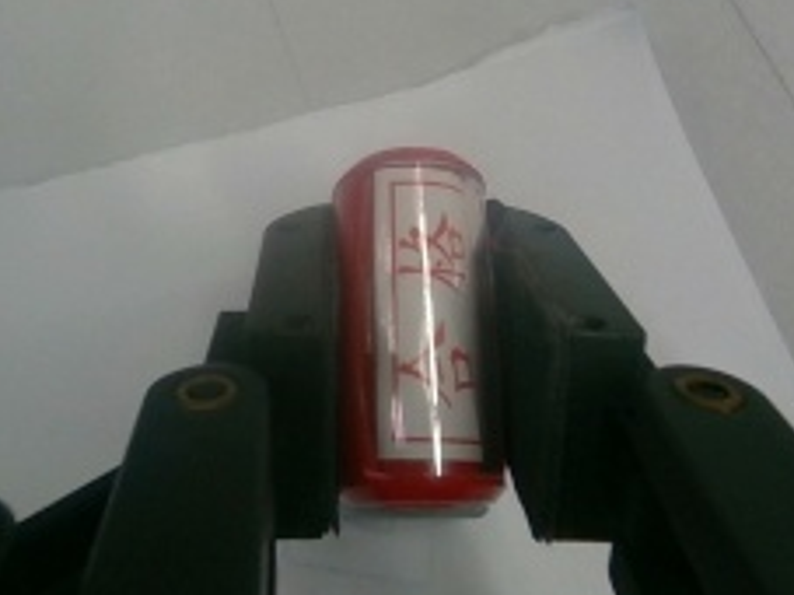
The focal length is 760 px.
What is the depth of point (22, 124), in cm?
14.5
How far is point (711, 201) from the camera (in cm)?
13.9
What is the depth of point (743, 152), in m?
0.15
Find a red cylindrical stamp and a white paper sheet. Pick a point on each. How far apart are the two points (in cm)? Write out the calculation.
Red cylindrical stamp: pixel (421, 463), depth ≈ 8.0 cm
White paper sheet: pixel (26, 299), depth ≈ 13.2 cm
Gap across the image ≈ 6.4 cm
Depth gap = 13.2 - 8.0 = 5.2 cm
Total distance = √(gap across the image² + depth gap²) = √(6.4² + 5.2²) = 8.2 cm
